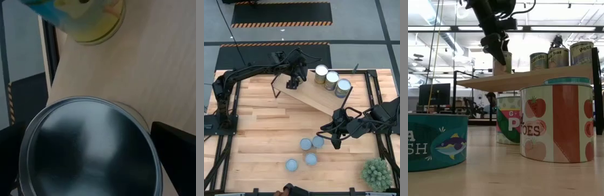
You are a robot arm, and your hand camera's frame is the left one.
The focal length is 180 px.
Only counting the approach direction, the shelf board at 186,65 is forward of the fingertip plane by 5 centimetres.
Relative to my fingers, the shelf board at 186,65 is on my right.
The up/down move of the end effector in its own frame that lines it up with the shelf board at 186,65 is 3 centimetres up.
